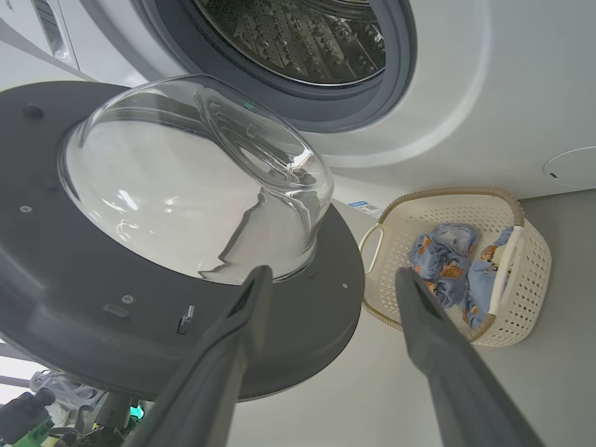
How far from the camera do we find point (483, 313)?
41.0 centimetres

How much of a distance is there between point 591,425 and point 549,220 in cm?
27.4

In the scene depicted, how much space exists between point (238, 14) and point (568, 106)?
18.32 inches

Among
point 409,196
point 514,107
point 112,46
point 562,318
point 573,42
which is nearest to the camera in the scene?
point 573,42

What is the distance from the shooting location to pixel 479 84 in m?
0.288

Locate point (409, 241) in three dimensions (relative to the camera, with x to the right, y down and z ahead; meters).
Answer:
(0.225, 0.036, 0.616)

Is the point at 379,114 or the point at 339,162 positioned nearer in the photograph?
the point at 379,114

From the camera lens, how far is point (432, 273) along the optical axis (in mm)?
509

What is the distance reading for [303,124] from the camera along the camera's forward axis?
0.493 metres

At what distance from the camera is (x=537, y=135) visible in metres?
0.320

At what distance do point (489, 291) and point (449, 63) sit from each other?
290 millimetres

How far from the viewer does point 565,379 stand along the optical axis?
36.1 cm

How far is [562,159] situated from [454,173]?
14.1cm

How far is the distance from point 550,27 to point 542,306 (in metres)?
0.371

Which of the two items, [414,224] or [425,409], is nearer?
[425,409]

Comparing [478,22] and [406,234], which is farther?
[406,234]

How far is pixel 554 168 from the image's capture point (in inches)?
14.30

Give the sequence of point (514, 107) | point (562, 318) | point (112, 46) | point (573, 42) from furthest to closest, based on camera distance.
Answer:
point (112, 46) > point (562, 318) > point (514, 107) > point (573, 42)

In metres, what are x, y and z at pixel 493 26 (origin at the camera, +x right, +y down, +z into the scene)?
(0.151, -0.153, 0.227)

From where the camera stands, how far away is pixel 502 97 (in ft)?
0.947

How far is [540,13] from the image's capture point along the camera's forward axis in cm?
20.3

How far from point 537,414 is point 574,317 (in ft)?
0.445

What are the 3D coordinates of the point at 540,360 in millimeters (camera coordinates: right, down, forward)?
(330, 187, 393)
